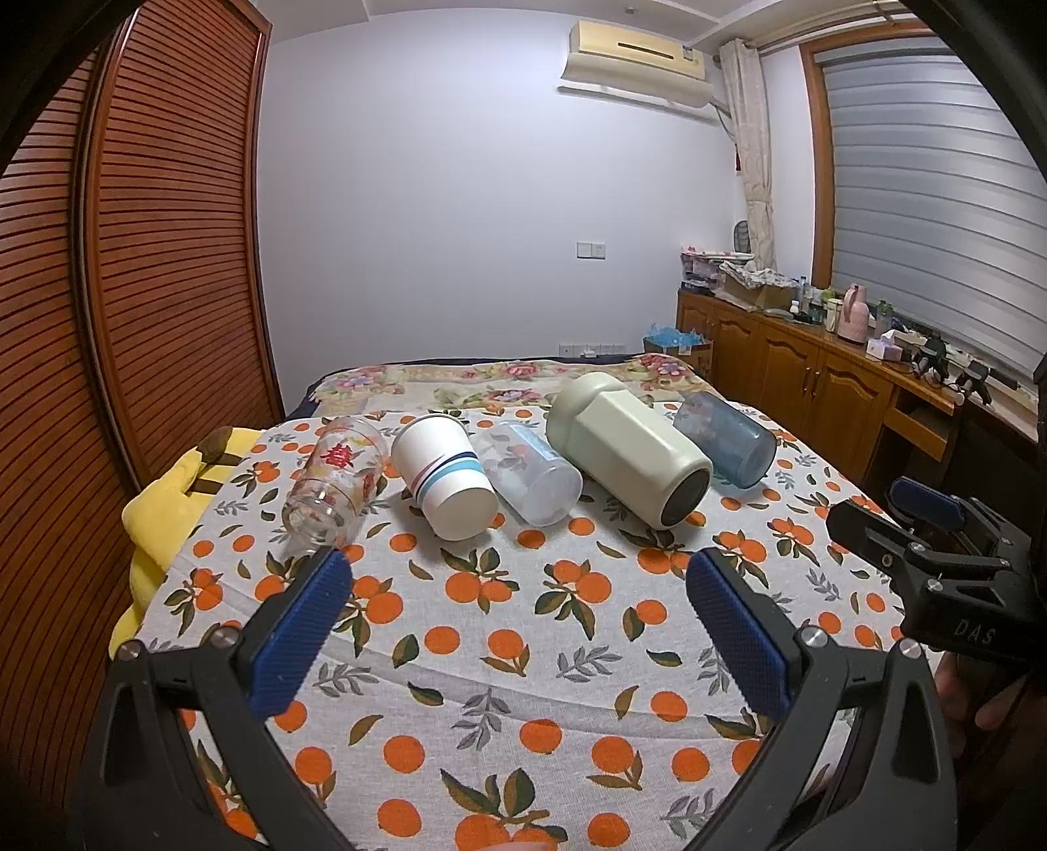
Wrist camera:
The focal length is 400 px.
<question>Hey, quick question: would the white paper cup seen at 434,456 be too wide for the gripper if the fingers open to 4 cm? Reply YES or NO.</question>
<answer>YES</answer>
<question>The orange-print cloth seen at 517,681 won't move. To reach it, does the white paper cup go up or down in the image?</question>
<answer>down</answer>
<question>If someone dragged the orange-print cloth seen at 517,681 to the white paper cup, would that drag bring the object closer to the camera or farther from it?</question>
<answer>farther</answer>
